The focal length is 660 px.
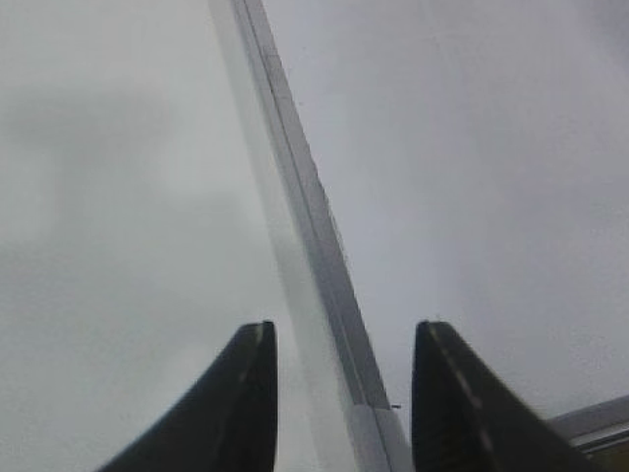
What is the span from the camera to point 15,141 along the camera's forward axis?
44.1 cm

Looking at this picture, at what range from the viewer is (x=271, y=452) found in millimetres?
115

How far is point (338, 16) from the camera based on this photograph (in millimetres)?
474

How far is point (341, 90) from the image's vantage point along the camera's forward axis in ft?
1.460

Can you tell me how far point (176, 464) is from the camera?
0.077 metres

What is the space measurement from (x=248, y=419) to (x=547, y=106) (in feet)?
1.296

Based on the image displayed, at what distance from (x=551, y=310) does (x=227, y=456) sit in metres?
0.326

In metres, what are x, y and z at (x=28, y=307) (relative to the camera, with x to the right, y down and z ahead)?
(-0.164, 0.041, 0.390)

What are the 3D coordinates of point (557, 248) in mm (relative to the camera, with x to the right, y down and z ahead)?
(143, 7, 388)

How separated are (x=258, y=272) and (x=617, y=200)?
22.3 cm

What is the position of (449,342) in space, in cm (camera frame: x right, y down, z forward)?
(2.2, 1.7, 10.6)

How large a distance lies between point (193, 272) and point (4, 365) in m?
0.112

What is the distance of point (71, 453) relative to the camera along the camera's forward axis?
354mm

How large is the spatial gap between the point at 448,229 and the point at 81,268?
22.0 cm

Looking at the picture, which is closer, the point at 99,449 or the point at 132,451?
the point at 132,451

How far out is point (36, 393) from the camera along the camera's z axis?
36.8 cm

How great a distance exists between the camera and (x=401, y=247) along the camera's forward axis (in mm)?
392

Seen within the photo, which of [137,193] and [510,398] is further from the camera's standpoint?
[137,193]

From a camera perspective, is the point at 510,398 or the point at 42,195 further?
the point at 42,195

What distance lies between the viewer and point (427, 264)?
386 mm

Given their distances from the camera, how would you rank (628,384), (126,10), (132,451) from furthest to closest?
(126,10) → (628,384) → (132,451)

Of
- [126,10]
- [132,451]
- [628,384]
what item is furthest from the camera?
[126,10]

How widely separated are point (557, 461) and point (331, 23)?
0.435 meters
